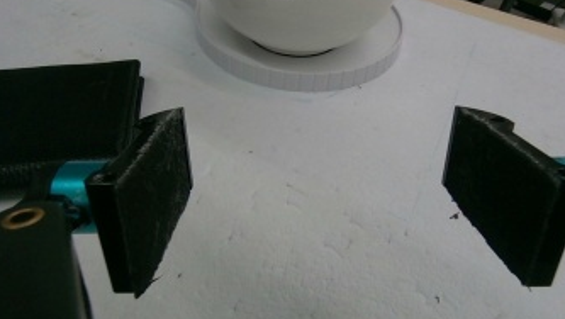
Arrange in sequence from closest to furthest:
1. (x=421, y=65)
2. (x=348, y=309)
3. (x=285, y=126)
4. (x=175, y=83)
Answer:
(x=348, y=309), (x=285, y=126), (x=175, y=83), (x=421, y=65)

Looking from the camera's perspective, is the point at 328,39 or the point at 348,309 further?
the point at 328,39

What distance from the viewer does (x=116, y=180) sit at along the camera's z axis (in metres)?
0.07

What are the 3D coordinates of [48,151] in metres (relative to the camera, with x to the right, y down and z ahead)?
(-0.119, -0.004, 0.189)

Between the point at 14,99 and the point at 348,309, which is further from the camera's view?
the point at 14,99

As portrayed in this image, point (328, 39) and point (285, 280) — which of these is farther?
point (328, 39)

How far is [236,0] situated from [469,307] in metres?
0.20

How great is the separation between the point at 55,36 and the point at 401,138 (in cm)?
26.6

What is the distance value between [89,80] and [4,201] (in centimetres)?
8.3

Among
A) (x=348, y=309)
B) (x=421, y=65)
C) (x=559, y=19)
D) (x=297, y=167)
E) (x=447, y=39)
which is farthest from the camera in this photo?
(x=559, y=19)

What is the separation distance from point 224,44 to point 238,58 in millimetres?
18

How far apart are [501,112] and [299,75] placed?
0.462 feet

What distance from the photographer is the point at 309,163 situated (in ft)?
0.69

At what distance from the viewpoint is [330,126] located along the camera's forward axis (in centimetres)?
23.1

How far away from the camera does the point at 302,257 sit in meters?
0.17

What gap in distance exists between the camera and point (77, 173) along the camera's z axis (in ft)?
0.27

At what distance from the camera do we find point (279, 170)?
20.6cm

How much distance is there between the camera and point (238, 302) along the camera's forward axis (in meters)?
0.16

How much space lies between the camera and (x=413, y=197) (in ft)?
0.65

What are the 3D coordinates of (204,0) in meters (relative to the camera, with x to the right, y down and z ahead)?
(-0.064, -0.130, 0.299)

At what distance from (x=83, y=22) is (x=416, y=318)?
1.025ft

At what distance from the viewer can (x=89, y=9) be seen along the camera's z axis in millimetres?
310

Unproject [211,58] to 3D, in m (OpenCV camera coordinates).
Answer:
(-0.052, -0.074, 0.269)
